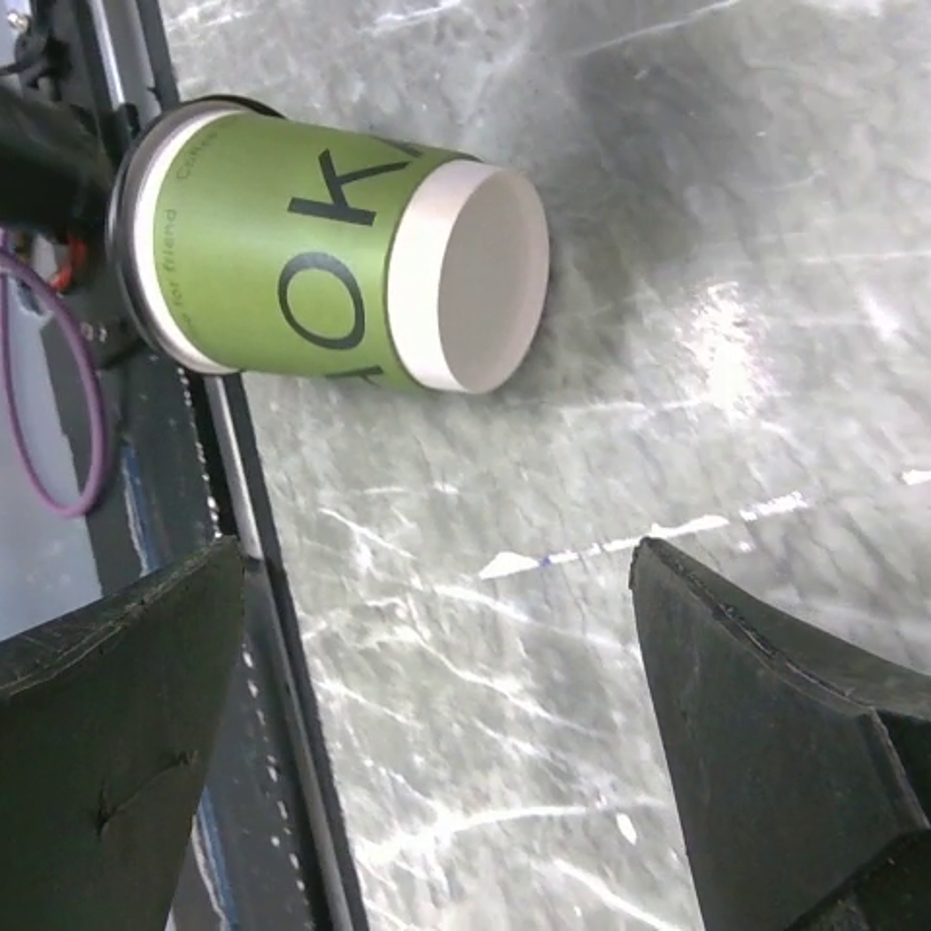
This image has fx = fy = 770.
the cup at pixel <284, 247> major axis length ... 0.130 m
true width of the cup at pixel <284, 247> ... 0.068 m
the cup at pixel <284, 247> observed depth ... 0.202 m
